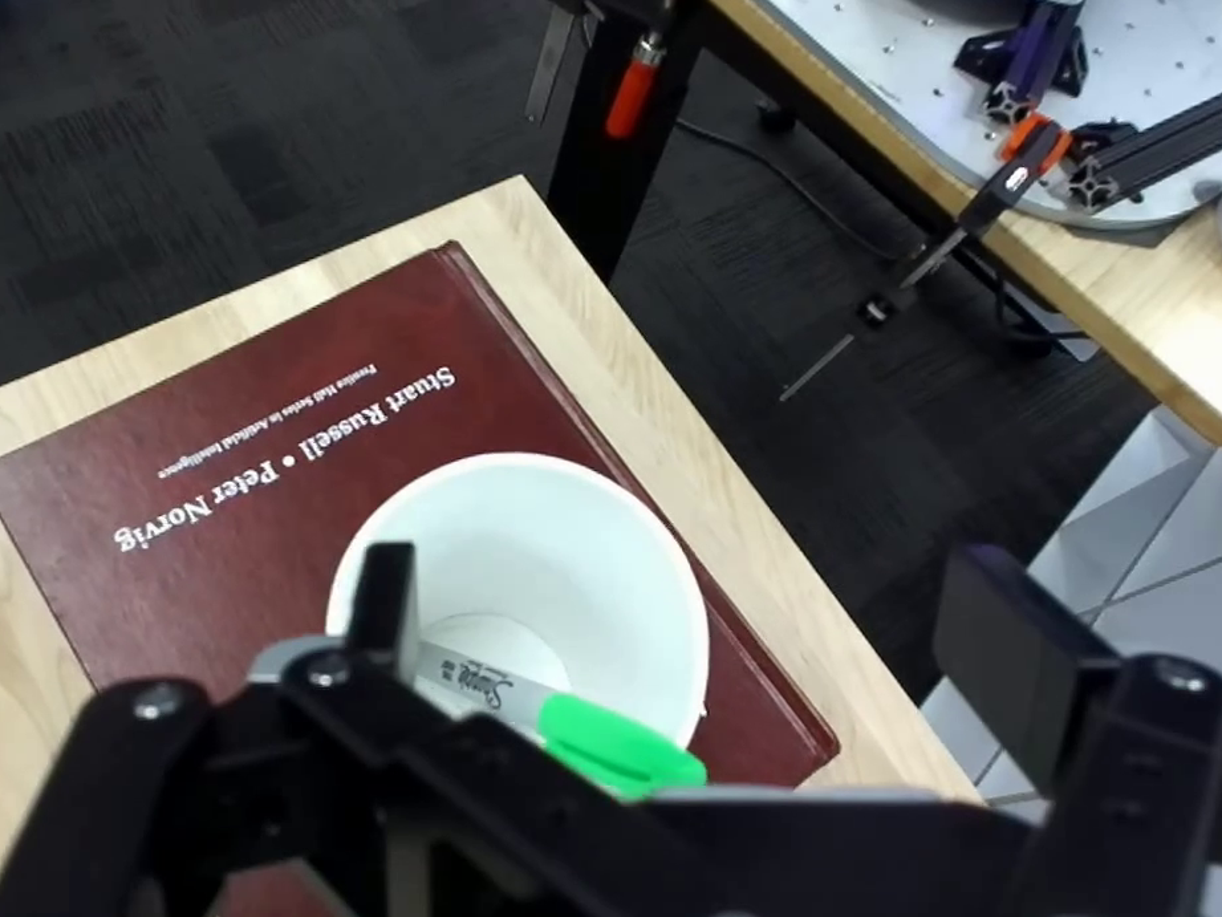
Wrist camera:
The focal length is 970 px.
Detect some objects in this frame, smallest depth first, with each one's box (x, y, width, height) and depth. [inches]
1. green marker: [417, 644, 290, 156], 8.2 in
2. white mug: [326, 453, 383, 293], 11.1 in

